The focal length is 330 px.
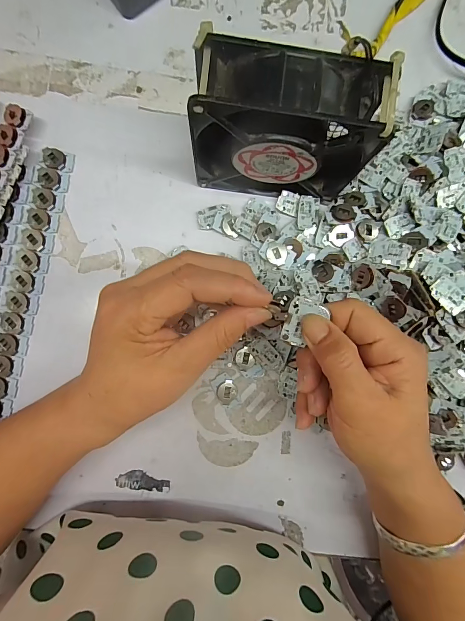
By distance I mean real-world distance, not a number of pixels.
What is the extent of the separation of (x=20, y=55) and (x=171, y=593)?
1.381 feet

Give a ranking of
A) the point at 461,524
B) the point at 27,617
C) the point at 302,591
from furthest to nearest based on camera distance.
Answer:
1. the point at 461,524
2. the point at 302,591
3. the point at 27,617

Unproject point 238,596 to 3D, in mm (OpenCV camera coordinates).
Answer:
(3, 165, 193)

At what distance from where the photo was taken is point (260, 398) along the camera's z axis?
0.29 meters

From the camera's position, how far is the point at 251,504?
0.952 ft

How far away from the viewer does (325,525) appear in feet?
0.97

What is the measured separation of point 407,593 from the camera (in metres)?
0.25

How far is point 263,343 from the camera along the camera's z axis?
10.87 inches

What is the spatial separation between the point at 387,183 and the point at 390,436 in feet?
0.72

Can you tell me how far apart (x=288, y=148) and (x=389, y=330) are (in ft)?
0.43

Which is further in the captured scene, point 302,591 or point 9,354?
point 9,354

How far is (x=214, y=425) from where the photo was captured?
293mm

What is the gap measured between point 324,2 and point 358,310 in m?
0.31

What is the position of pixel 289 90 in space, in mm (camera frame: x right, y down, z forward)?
(31, -120, 183)

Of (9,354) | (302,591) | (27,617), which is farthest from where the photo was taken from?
(9,354)

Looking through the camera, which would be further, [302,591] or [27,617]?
[302,591]

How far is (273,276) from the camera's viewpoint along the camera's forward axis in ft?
0.93

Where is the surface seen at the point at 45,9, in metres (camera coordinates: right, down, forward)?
(-0.165, -0.266, 0.295)

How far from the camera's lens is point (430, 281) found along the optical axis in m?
0.26

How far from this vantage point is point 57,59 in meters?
0.29

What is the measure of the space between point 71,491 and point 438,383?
0.32m

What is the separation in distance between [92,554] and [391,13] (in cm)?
49.2
